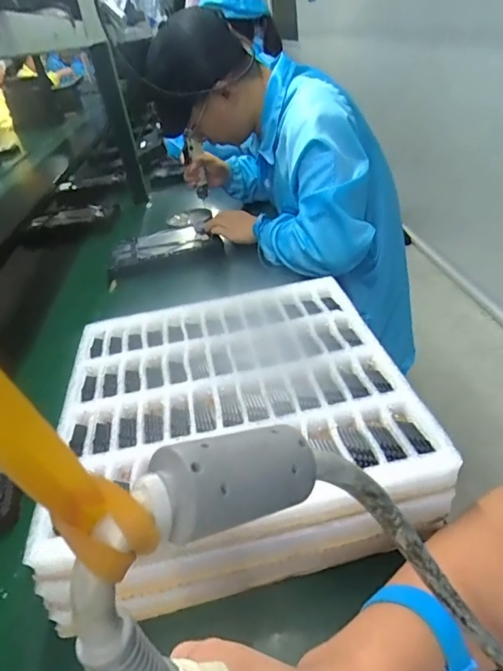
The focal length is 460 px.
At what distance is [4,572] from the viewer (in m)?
0.435

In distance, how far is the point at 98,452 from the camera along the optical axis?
16.48 inches

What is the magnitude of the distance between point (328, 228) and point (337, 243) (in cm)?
2.9

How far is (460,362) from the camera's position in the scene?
1.710m

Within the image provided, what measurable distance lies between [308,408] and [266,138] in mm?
570

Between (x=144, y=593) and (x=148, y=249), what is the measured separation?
713mm

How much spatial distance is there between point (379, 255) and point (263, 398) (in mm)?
490

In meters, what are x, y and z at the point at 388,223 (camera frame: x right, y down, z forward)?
(0.242, -0.198, 0.812)

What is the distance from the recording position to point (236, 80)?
75.7 centimetres

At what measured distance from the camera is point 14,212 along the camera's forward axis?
2.583 meters

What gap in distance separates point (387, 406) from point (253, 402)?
0.126 metres

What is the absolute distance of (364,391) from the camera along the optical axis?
0.438 meters

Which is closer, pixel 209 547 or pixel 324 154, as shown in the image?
pixel 209 547

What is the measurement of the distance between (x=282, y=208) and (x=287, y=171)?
0.094 metres

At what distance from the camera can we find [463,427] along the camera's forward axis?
52.64 inches

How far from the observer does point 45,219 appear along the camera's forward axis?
1.192 m

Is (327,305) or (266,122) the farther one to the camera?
(266,122)

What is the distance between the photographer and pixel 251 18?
3.689 feet

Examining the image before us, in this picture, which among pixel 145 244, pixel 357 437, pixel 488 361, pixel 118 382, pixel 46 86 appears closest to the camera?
pixel 357 437

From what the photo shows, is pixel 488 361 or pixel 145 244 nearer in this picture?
pixel 145 244

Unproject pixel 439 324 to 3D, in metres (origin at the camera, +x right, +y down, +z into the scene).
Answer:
(0.753, -0.046, 1.836)

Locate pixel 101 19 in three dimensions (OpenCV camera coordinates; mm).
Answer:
(-392, -830, 1202)

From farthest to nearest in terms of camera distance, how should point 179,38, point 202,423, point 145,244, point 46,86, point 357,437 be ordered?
point 46,86 → point 145,244 → point 179,38 → point 202,423 → point 357,437
